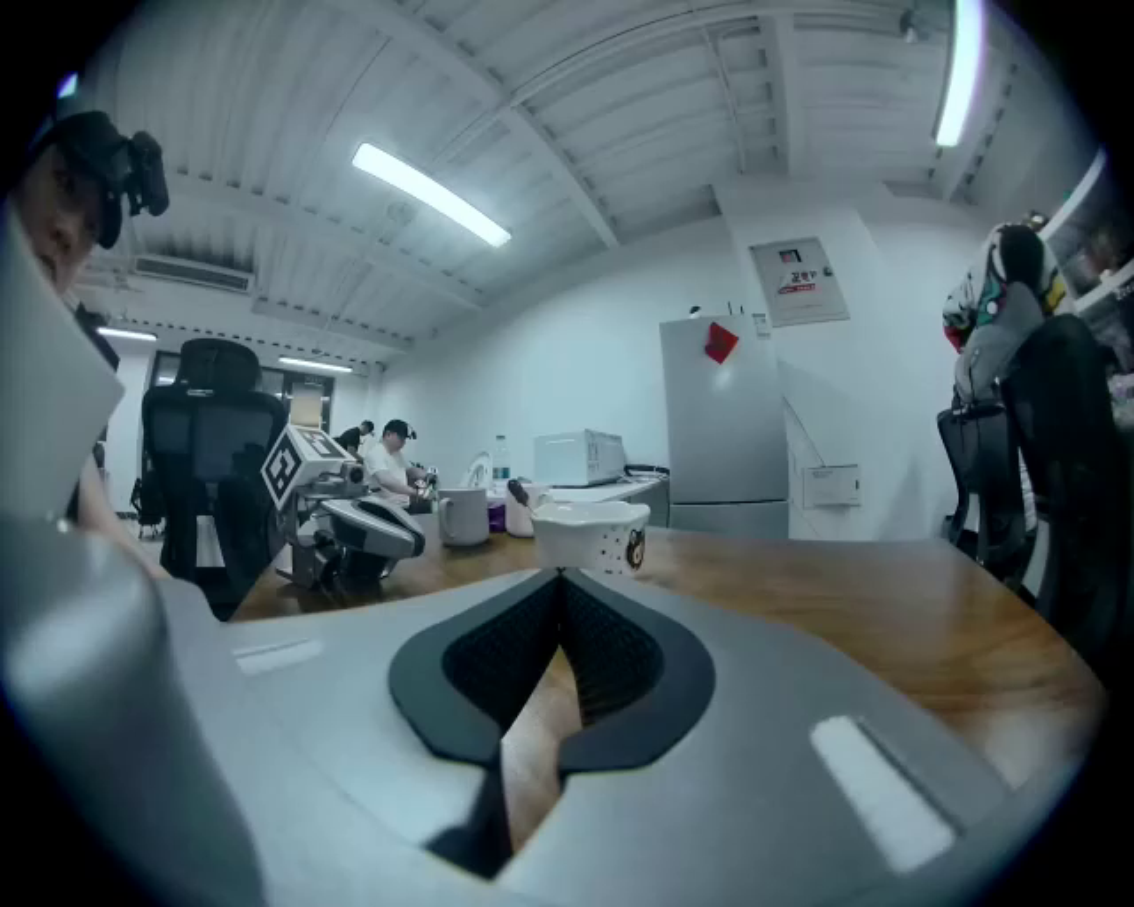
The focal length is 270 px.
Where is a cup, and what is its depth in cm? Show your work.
Pixel: (463, 511)
Edge pixels: (438, 518), (488, 518)
Size in pixels = 488 - 438 = 50 px
True size ≈ 7.7 cm
Distance from the camera = focal length × true size / size in pixels = 270 × 7.7 / 50 = 41.6 cm
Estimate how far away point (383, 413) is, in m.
3.949
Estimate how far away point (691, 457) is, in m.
1.052
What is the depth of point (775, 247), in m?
1.187
